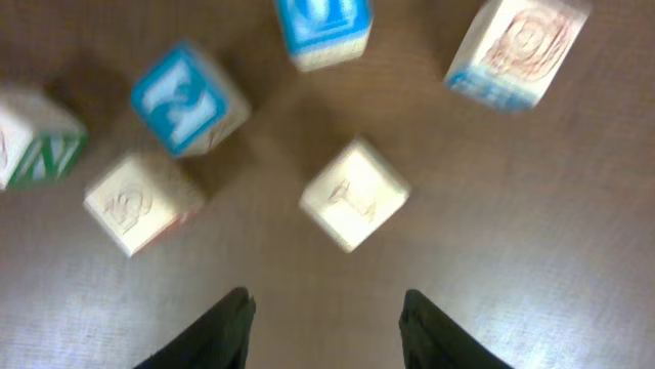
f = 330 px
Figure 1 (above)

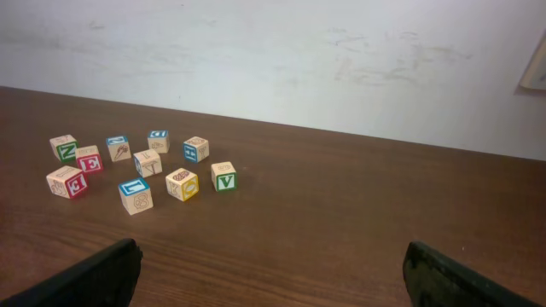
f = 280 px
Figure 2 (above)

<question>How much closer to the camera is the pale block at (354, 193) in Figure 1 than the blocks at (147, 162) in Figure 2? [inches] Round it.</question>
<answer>11 inches</answer>
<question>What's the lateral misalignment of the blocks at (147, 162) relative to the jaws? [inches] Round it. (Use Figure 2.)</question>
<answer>left by 7 inches</answer>
